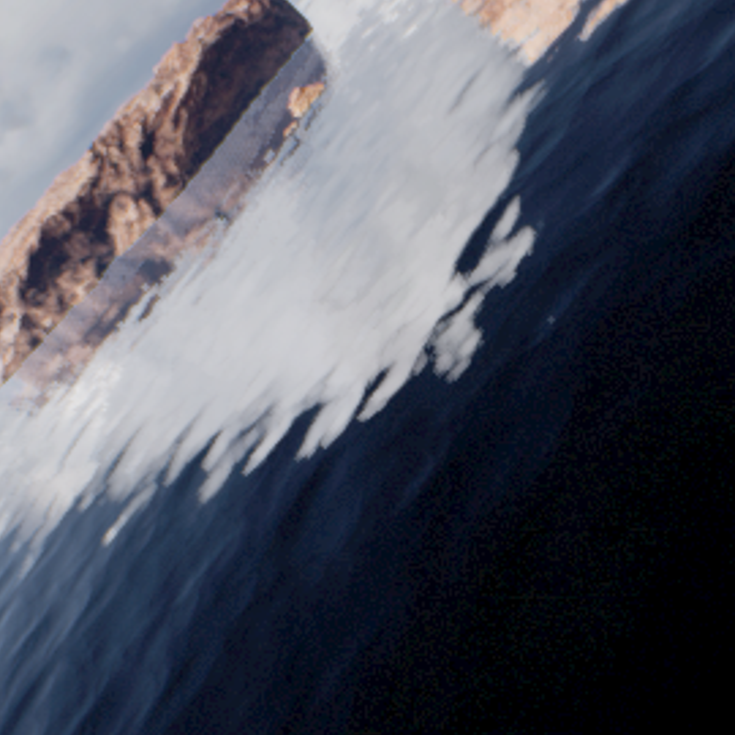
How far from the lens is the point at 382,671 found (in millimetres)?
35518

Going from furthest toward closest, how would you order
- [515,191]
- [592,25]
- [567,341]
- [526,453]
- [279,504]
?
[592,25] > [515,191] > [279,504] > [567,341] > [526,453]

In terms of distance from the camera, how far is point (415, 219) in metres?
68.5

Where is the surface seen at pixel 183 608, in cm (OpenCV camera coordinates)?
(-1071, 1475, 5417)

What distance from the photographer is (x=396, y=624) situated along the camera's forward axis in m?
36.9

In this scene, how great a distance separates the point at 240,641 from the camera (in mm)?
46299

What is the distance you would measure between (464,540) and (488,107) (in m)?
46.0

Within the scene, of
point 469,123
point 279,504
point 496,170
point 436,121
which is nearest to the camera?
point 279,504

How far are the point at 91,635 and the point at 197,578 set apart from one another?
12246 mm

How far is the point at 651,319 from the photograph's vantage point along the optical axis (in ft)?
122

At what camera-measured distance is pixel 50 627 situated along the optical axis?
230 ft

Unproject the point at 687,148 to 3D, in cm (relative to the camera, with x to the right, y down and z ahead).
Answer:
(1681, -1137, 4451)

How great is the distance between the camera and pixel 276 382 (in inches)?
2675

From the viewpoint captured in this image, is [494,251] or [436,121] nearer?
[494,251]

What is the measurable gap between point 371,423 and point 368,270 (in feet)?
66.5

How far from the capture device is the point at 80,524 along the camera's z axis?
269ft

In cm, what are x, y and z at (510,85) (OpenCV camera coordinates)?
(1205, -2252, 7205)

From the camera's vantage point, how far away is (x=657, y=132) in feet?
158

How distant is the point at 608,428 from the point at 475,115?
150ft

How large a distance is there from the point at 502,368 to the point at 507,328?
329cm

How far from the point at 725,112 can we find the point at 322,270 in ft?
132

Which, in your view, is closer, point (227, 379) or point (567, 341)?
point (567, 341)

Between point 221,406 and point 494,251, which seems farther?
point 221,406
